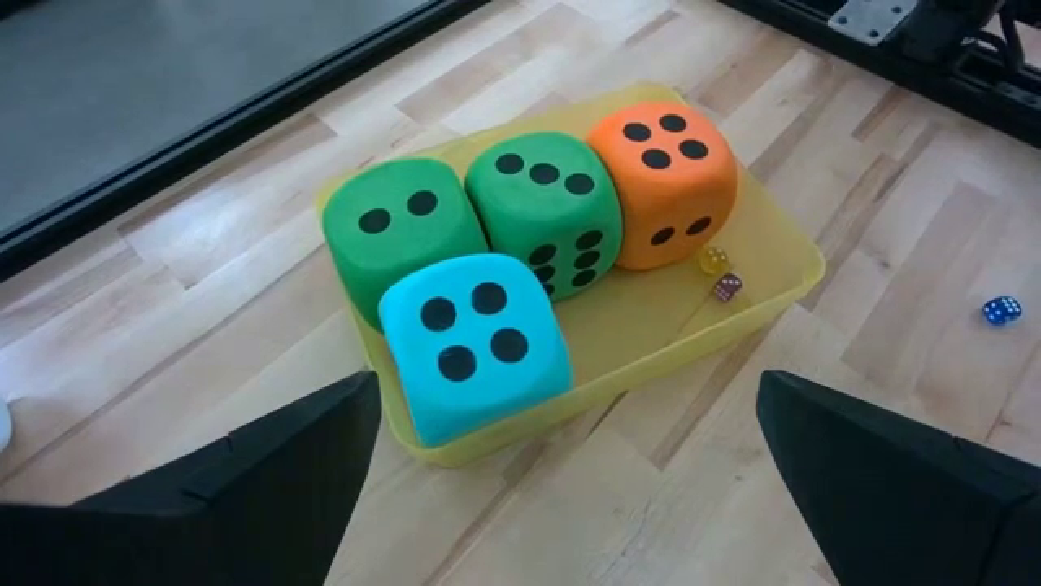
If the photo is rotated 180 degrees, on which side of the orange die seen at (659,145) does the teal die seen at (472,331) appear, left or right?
Right.
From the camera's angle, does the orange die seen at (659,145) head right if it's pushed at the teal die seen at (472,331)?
No.
